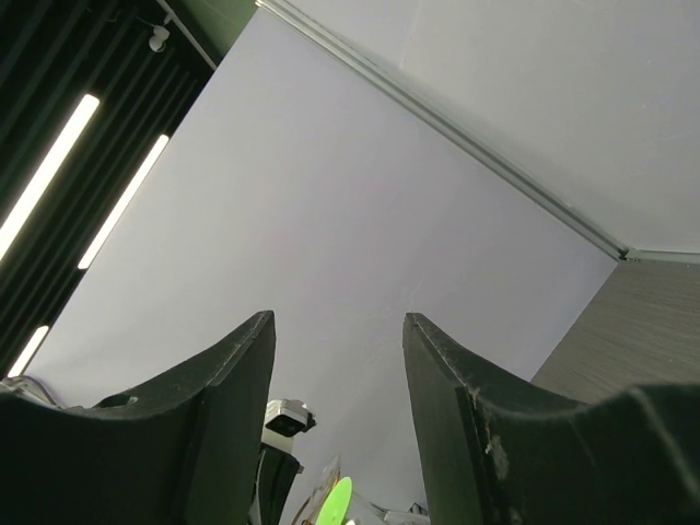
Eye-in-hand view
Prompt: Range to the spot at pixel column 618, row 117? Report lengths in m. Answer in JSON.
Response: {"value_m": 0.537}

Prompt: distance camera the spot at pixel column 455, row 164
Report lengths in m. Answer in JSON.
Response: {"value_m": 0.926}

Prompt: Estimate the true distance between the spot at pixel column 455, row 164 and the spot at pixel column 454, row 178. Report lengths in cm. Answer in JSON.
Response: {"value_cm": 3.0}

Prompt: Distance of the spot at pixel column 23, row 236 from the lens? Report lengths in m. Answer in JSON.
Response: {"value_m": 2.421}

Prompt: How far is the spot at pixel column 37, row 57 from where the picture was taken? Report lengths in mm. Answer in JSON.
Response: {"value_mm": 1851}

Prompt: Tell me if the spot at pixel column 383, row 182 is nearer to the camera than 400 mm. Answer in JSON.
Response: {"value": false}

